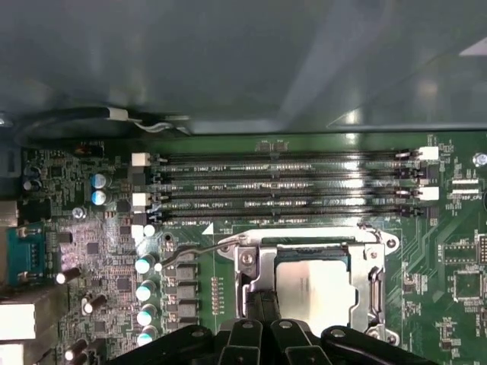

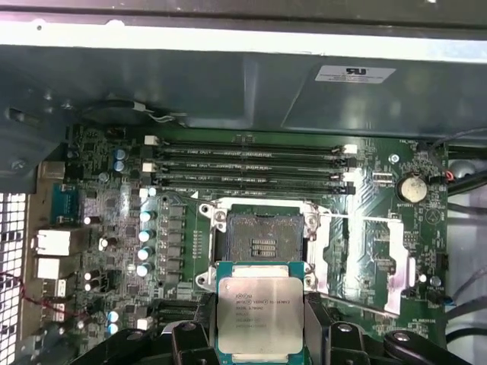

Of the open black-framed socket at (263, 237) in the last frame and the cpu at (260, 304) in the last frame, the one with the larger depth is the open black-framed socket.
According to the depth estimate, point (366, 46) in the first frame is 6.8 cm from the camera.
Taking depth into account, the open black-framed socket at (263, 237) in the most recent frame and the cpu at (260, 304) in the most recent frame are 8.6 cm apart.
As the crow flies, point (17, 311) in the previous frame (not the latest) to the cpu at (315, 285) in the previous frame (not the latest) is 14.9 cm.
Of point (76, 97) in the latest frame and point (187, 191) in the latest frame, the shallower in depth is point (76, 97) in the latest frame.
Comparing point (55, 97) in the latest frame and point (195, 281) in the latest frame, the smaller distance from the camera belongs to point (55, 97) in the latest frame.
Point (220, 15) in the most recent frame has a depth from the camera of 8.9 cm.
